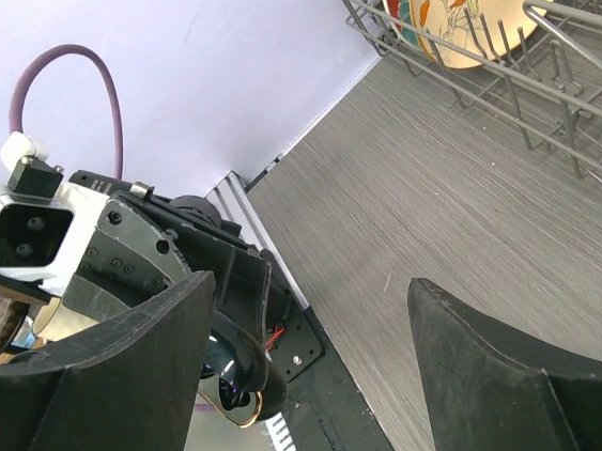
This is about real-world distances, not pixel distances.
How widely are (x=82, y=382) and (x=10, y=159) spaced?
0.23m

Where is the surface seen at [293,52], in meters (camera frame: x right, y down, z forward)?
(-0.012, -0.276, 0.677)

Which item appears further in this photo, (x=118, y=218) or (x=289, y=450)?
(x=289, y=450)

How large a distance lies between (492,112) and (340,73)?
297mm

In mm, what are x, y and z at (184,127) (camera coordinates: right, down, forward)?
(-189, -159, 692)

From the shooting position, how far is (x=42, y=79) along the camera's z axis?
0.57 metres

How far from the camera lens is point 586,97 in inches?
17.58

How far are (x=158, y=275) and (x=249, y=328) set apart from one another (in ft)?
0.25

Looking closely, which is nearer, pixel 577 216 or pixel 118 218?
pixel 118 218

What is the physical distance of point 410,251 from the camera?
49.8 cm

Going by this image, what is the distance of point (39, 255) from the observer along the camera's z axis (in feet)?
0.82

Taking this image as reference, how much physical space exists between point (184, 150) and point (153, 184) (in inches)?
3.25

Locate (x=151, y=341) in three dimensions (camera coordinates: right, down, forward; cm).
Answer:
(-3.4, 2.7, 9.6)

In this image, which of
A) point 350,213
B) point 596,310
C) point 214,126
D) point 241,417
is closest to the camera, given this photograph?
point 241,417

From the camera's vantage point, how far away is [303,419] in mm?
482

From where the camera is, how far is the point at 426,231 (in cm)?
49.7

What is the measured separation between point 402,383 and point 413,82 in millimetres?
420

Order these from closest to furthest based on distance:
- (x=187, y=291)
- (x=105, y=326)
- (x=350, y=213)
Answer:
(x=105, y=326) → (x=187, y=291) → (x=350, y=213)

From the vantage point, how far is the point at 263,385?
0.18 metres

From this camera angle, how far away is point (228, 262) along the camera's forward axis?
0.25 m

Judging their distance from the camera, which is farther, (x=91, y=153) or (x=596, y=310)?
(x=91, y=153)

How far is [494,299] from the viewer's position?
1.368ft

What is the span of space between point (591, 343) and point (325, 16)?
570 mm
